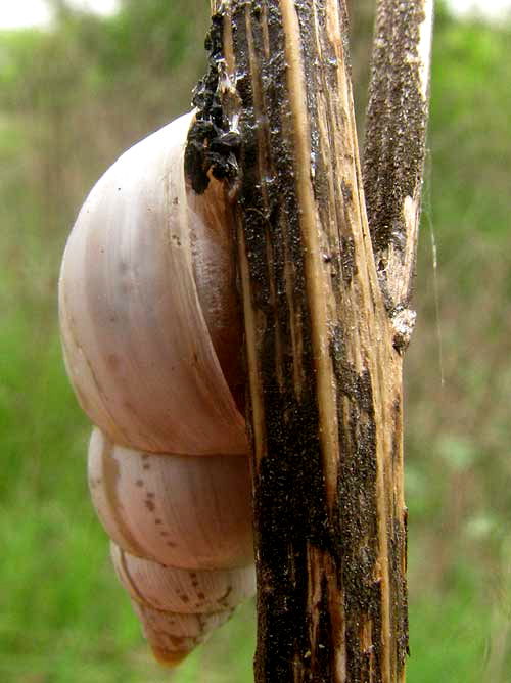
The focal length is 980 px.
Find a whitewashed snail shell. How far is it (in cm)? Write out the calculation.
Pixel: (161, 388)
Edges: (141, 142), (182, 657)
Apparent span = √((182 − 141)² + (657 − 142)²) = 517 px
Actual span ≈ 2.7 cm
Depth = focal length × actual span / apparent span = 980 × 2.7 / 517 = 5.1 cm
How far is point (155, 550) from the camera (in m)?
0.06
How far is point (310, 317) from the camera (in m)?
0.04
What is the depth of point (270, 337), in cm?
4.3
